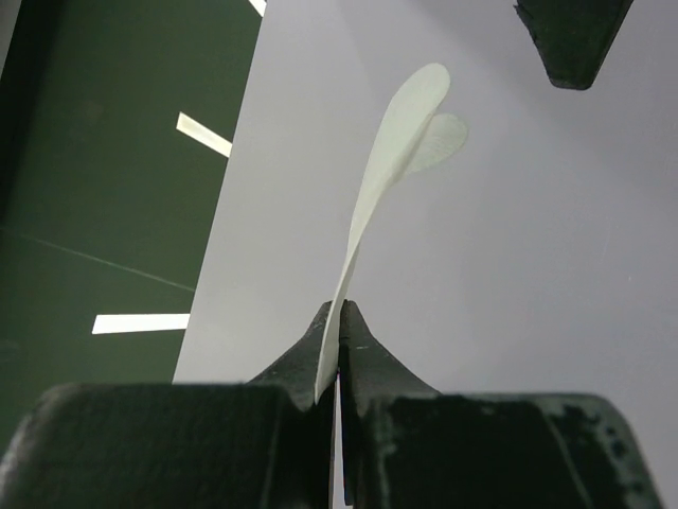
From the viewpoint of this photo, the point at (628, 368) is 59 centimetres away.
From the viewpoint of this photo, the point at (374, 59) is 74 centimetres away.
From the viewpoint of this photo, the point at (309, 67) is 78 centimetres away.
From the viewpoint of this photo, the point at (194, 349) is 82 centimetres away.
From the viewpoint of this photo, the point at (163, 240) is 184 centimetres away.
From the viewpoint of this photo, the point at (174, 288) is 183 centimetres away.
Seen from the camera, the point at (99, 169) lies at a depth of 189 centimetres.
